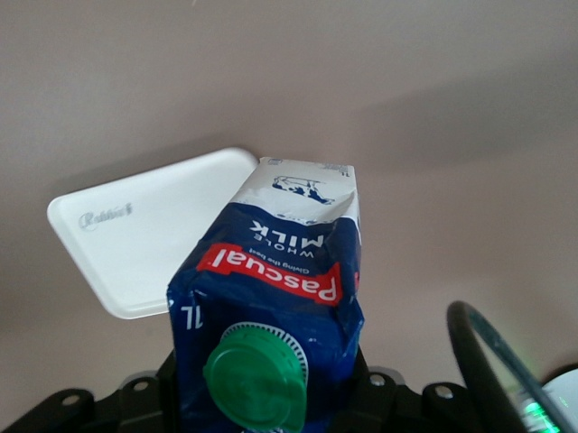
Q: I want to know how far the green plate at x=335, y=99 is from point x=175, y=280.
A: no green plate visible
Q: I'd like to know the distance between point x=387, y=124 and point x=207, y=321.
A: 360 millimeters
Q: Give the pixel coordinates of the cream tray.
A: x=145, y=240
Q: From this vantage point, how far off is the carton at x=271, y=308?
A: 117 millimeters
